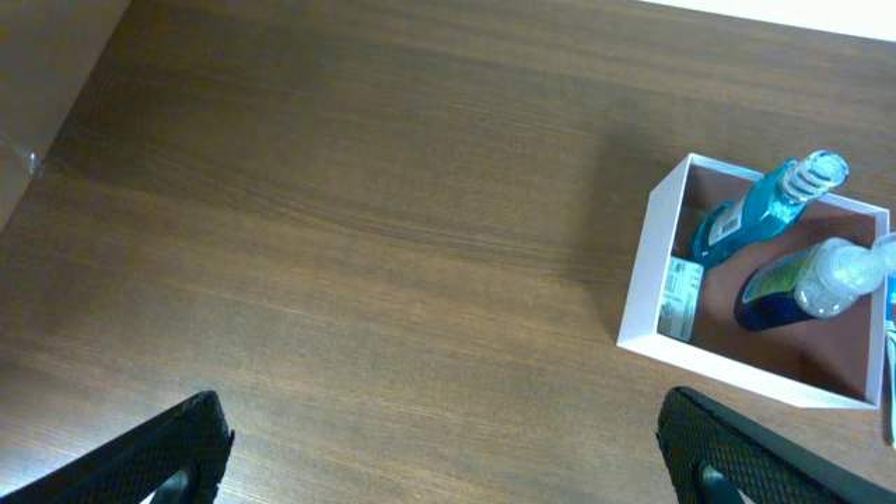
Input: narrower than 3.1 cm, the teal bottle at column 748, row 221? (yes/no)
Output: No
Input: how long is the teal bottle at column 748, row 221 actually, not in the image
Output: 17.4 cm
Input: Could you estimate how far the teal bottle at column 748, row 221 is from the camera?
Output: 41.1 cm
